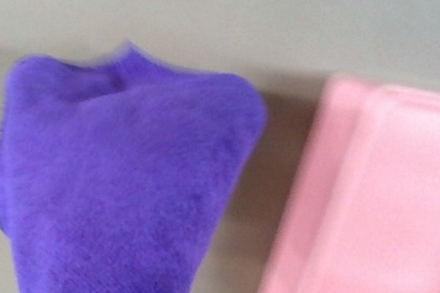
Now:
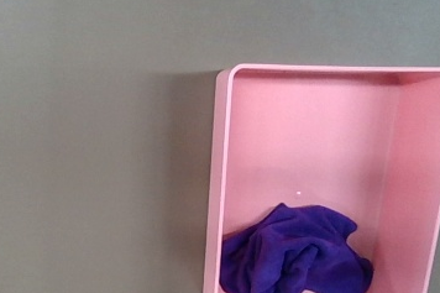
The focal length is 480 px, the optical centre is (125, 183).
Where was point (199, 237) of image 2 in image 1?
[256, 280]
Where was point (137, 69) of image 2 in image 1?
[224, 57]
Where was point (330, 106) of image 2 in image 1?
out of view
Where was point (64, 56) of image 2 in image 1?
[127, 22]
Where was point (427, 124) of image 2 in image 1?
out of view
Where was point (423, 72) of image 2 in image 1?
out of view
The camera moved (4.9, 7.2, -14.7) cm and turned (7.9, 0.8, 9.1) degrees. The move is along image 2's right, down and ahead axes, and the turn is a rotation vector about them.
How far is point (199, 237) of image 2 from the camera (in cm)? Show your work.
In image 1: (256, 280)
Lens distortion: small
With the camera's turn undone = (256, 280) rotated by (-7.9, -0.8, -9.1) degrees = (273, 328)
Shift in y = 328 - 237 = 91 px
Pixels from centre = 328 - 183 = 145 px
Depth = (focal length * move down - pixels from centre * move ahead) / shift = (480 * 7.2 - 145 * (-14.7)) / 91 = (3456 - (-2131.5)) / 91 = 5587.5 / 91 = 61.4 cm
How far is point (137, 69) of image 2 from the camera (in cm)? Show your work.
In image 1: (224, 57)
Lens distortion: small
With the camera's turn undone = (224, 57) rotated by (-7.9, -0.8, -9.1) degrees = (199, 113)
Shift in x = 199 - 137 = 62 px
Pixels from centre = 199 - 125 = 74 px
Depth = (focal length * move right - pixels from centre * move ahead) / shift = (480 * 4.9 - 74 * (-14.7)) / 62 = (2352 - (-1087.8)) / 62 = 3439.8 / 62 = 55.5 cm
